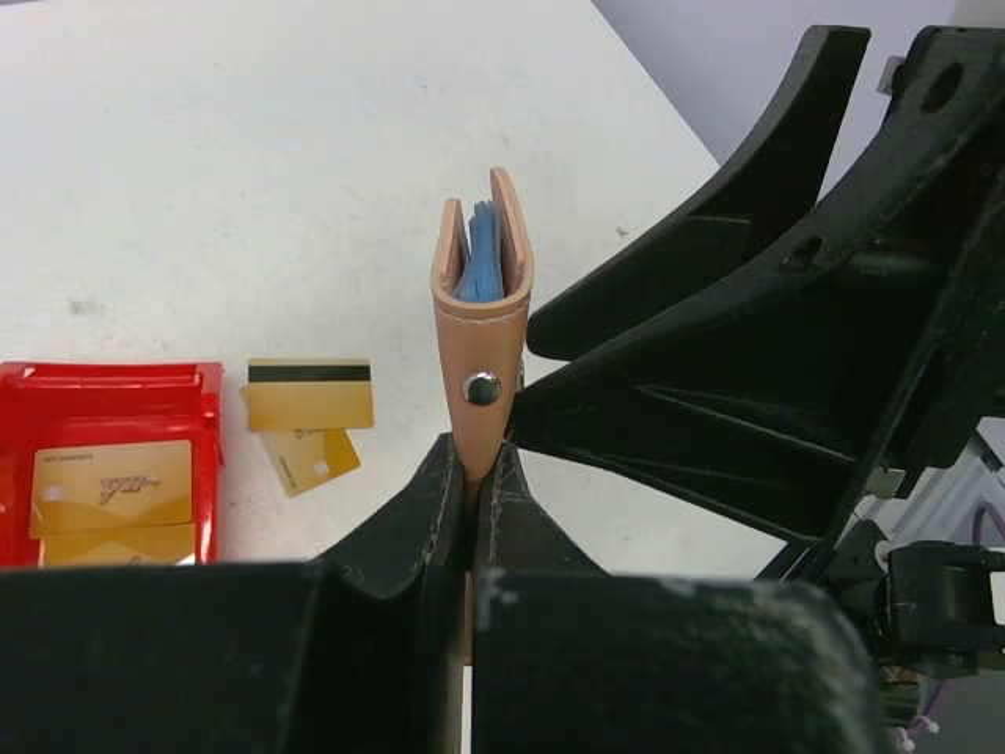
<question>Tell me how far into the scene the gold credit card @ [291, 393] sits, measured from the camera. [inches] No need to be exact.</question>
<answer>Estimated at 17 inches.</answer>
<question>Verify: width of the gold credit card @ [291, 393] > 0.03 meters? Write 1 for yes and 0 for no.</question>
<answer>1</answer>
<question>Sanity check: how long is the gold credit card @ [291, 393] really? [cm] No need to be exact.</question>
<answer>It's 9 centimeters long.</answer>
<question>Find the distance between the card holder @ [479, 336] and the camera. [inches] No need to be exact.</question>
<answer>Its depth is about 4 inches.</answer>
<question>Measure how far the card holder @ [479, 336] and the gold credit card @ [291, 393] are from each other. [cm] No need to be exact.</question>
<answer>It's about 36 centimeters.</answer>
